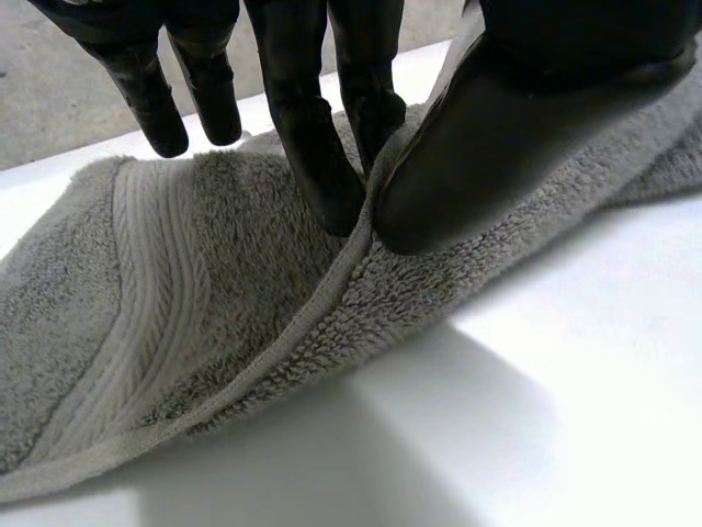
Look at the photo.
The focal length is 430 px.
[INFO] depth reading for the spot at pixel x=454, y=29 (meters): 0.804
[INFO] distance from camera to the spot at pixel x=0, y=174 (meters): 0.508
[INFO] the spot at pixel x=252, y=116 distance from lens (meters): 0.546
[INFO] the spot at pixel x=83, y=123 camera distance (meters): 0.557
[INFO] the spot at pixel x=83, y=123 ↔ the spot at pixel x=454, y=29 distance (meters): 0.651
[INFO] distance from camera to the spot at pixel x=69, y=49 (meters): 0.523
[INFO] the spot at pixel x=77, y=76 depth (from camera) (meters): 0.536
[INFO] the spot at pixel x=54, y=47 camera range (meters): 0.514
